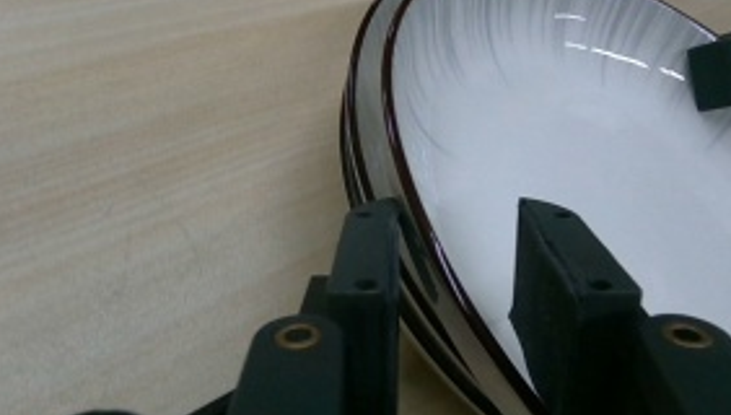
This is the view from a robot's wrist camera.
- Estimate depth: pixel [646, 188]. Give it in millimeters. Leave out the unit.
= 198
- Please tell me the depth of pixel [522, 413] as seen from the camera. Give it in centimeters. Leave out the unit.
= 8.5
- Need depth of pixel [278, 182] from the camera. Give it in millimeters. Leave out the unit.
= 168
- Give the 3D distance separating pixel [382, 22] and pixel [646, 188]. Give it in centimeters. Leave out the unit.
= 12.0
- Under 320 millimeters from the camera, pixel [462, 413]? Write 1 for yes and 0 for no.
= 1
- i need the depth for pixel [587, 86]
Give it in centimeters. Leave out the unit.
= 20.0
